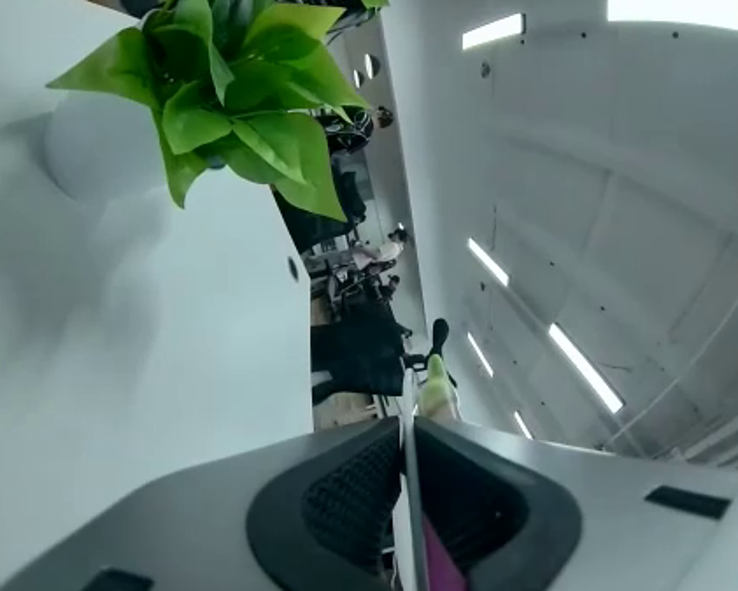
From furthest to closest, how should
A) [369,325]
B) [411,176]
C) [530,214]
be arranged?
[411,176] > [530,214] > [369,325]

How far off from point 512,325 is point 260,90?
17.198ft

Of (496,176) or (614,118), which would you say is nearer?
(614,118)

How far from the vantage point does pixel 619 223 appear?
2107 mm

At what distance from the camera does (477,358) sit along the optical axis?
18.731 feet

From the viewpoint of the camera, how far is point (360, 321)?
3.820ft

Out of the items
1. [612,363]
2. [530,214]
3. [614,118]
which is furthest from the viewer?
[530,214]

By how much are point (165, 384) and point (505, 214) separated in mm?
4710

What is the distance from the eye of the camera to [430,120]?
3.781 meters

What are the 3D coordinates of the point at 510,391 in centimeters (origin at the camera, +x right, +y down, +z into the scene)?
(301.9, 211.9, 503.8)

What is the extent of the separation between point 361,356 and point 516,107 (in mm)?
4067

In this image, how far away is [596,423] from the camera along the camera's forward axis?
286.7 centimetres

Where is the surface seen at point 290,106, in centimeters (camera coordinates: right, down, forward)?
(-5.1, -11.5, 13.9)

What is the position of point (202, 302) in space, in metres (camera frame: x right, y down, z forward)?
(-0.176, 0.008, 0.261)

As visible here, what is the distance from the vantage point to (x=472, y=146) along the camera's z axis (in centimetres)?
396.0

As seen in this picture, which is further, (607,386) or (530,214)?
(530,214)

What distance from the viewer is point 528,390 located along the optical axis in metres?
4.424

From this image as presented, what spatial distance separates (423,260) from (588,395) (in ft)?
12.143

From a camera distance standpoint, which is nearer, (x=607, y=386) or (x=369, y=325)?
(x=369, y=325)

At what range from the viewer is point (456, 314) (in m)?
5.888

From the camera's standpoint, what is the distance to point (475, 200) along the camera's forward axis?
443.4 centimetres

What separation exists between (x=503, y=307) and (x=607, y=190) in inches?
113.97

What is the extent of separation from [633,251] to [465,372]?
14.050 ft
